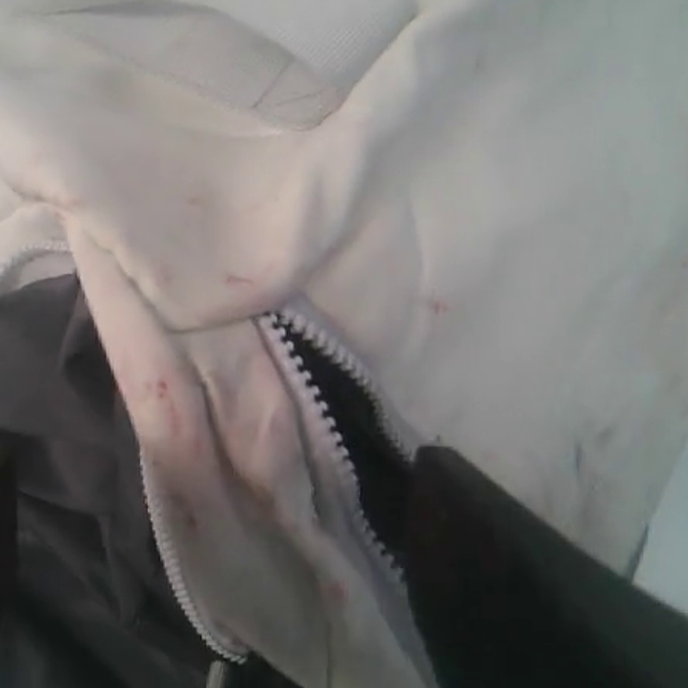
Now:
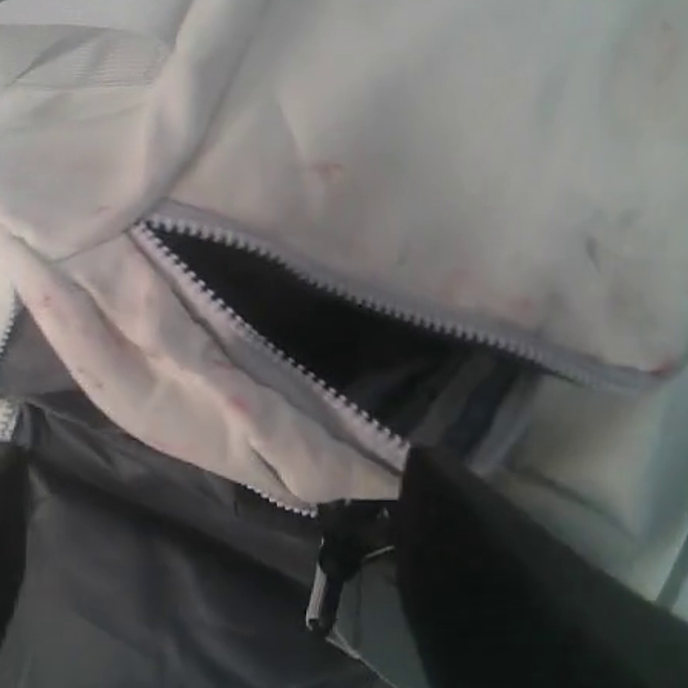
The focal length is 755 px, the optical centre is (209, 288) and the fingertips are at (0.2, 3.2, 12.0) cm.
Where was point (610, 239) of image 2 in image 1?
[591, 452]
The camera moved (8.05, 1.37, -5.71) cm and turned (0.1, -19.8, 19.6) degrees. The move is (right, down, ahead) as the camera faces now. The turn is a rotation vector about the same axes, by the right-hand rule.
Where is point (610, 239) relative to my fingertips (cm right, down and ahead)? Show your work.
Same point in image 1: (591, 452)
Lens distortion: small
Without the rotation = (591, 452) rotated by (-0.1, 19.8, -19.6) degrees = (1054, 270)
Parallax in x = 1054 - 610 = 444 px
Pixels from centre = 1054 - 209 = 845 px
Depth = (focal length * move right - pixels from centre * move ahead) / parallax = (755 * 8.05 - 845 * (-5.71)) / 444 = (6077.75 - (-4824.95)) / 444 = 10902.7 / 444 = 24.6 cm
Right of the camera = (x - centre x) * depth / focal length = (610 - 209) * 24.6 / 755 = 13.1 cm
Down from the camera = (y - centre y) * depth / focal length = (239 - 288) * 24.6 / 755 = -1.6 cm
Offset = (right, down, depth) - fingertips = (13.1, -1.6, 24.6) - (0.2, 3.2, 12.0) = (12.9, -4.8, 12.6) cm
Between the fingers? no
